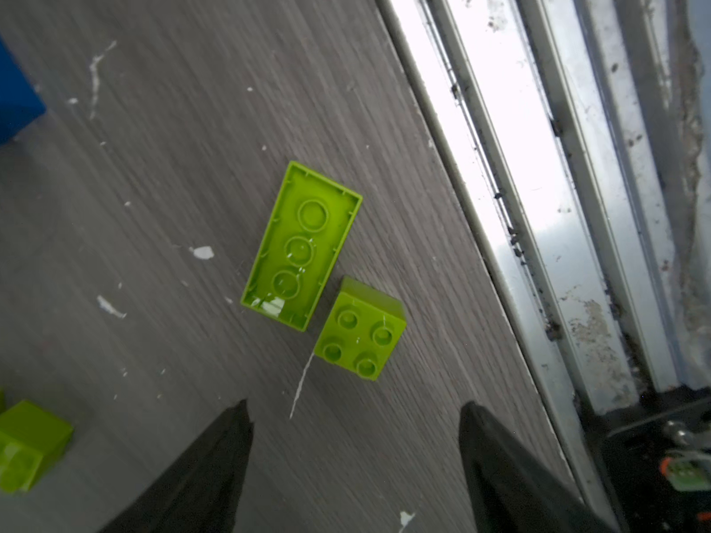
Distance of the upturned lime oblong brick located at (301, 245) from the lens? In cm, please. Digits only.
Answer: 13.1
Camera-wise, point (614, 491) or point (347, 204), which is closer?
Answer: point (347, 204)
Give the depth of the studs-up square brick located at (360, 328) relative to the camera. In cm, please. Digits only.
Answer: 12.9
Find the real distance, not the image one, between point (433, 56) and the upturned lime oblong brick located at (301, 245). In cm, please. Digits only.
Answer: 8.9
Of point (433, 56) and point (17, 295), which has the smaller depth?
Answer: point (433, 56)
Let me know whether point (588, 121) is farther from the camera than 8.2 centimeters. Reply YES or NO.
Answer: YES.
What distance is there between the studs-up square brick located at (360, 328) and point (588, 121)? In cm, please. Digits only.
Answer: 12.2
Point (567, 395) — depth? In cm, please. Digits only.
Answer: 15.8
